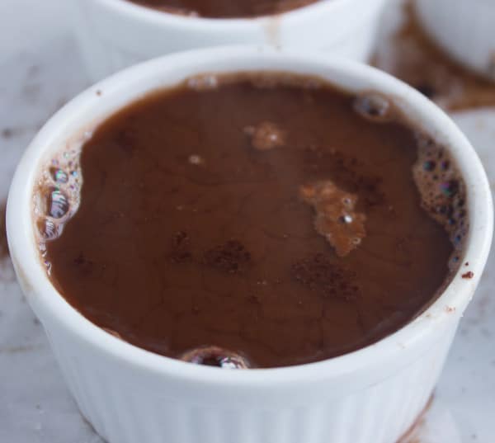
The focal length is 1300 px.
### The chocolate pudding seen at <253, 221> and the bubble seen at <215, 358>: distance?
~0.033m

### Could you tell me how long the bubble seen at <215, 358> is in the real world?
~0.011m

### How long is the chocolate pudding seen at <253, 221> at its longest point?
~0.080m

